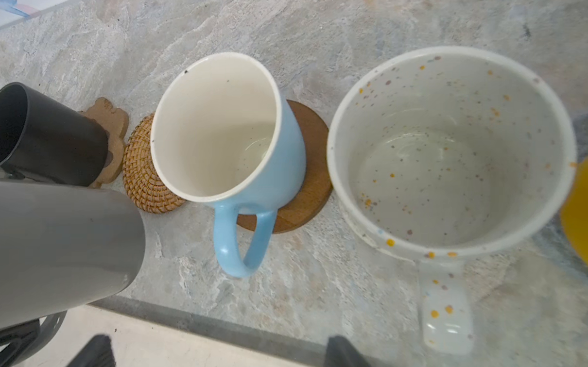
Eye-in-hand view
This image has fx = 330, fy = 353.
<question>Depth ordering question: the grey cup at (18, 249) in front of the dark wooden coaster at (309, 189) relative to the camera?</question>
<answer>Yes.</answer>
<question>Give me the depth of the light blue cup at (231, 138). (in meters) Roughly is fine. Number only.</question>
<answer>0.25</answer>
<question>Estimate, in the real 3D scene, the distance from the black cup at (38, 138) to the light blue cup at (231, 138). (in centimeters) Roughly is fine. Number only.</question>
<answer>18</answer>
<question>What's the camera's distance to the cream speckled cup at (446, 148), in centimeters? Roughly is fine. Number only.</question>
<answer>25</answer>
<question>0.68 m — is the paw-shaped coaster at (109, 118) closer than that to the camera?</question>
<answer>Yes.</answer>
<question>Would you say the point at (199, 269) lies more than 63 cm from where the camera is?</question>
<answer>No.</answer>
